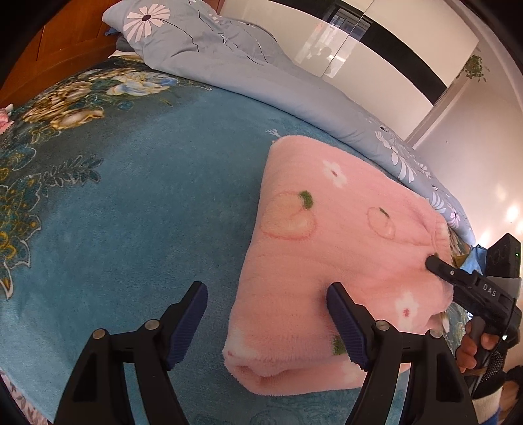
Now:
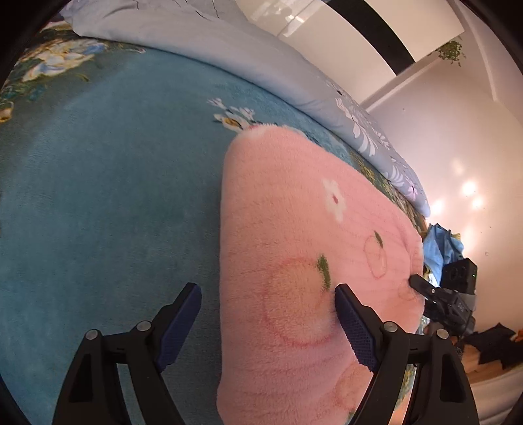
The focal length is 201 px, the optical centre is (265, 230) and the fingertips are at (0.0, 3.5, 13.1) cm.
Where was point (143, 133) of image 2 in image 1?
[219, 145]
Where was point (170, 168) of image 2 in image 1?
[240, 169]
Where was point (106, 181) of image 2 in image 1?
[194, 168]
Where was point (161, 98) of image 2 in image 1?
[230, 124]
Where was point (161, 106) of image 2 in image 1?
[231, 129]
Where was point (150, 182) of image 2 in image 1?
[226, 175]
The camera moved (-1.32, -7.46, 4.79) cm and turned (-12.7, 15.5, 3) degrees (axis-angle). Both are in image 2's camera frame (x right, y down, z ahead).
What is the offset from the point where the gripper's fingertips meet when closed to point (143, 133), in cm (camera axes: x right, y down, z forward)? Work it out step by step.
Same point in image 1: (219, 145)
Lens distortion: too large to triangulate
Depth ≈ 16.8 cm
Right of the camera ≈ -13.0 cm
Down from the camera ≈ -10.4 cm
From the fingertips = (right, down, depth) − fingertips = (-13.0, -10.4, 16.8) − (0.0, 3.5, 13.1) = (-13.0, -13.9, 3.7) cm
Between the fingers? no
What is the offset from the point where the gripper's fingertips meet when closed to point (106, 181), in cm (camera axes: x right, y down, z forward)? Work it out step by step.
Same point in image 1: (194, 168)
Lens distortion: noticeable, but triangulation still works here
With the camera's turn undone = (194, 168) rotated by (12.7, -15.5, -3) degrees = (106, 106)
Parallax in y = 106 − 181 = -75 px
Pixels from centre = 106 − 230 = -124 px
Depth = (focal length × move down − pixels from centre × move ahead) / parallax = (201 × (-7.46) − (-124) × 4.79) / (-75) = (-1499.46 − (-593.96)) / (-75) = -905.5 / (-75) = 12.1 cm
Right of the camera ≈ -12.7 cm
Down from the camera ≈ -4.0 cm
From the fingertips = (right, down, depth) − fingertips = (-12.7, -4.0, 12.1) − (0.0, 3.5, 13.1) = (-12.7, -7.5, -1.0) cm
Between the fingers? no
